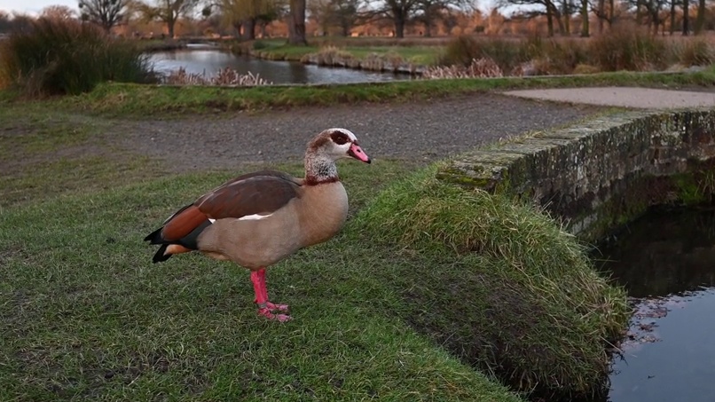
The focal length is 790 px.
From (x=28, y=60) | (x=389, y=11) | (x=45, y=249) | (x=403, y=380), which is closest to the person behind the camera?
(x=403, y=380)

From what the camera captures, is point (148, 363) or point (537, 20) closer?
point (148, 363)

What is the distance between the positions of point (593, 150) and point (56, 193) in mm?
5022

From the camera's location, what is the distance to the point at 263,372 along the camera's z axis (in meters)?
3.36

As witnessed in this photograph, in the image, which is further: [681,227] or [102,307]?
[681,227]

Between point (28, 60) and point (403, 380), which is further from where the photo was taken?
point (28, 60)

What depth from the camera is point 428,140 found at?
31.4 feet

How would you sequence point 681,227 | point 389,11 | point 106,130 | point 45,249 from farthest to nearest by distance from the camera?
1. point 389,11
2. point 106,130
3. point 681,227
4. point 45,249

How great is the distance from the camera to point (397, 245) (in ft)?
17.4

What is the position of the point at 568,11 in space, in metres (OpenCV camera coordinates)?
(12.68, -11.38, 47.07)

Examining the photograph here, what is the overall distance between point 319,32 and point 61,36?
45.3m

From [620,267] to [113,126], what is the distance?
7774 mm

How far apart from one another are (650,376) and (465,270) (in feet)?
4.49

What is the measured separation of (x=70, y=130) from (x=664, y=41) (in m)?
14.0

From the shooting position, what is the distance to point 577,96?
42.4 feet

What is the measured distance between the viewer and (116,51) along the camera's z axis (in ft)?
51.8

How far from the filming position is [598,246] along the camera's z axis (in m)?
7.84

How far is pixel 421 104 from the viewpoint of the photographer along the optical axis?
1349 centimetres

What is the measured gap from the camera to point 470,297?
4663mm

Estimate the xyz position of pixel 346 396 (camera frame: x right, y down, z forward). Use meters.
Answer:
(-0.04, 0.78, 3.17)

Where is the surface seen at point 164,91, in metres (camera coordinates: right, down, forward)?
(-3.27, -1.86, 13.98)

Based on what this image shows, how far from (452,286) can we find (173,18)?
55622 mm

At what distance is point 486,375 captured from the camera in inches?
158
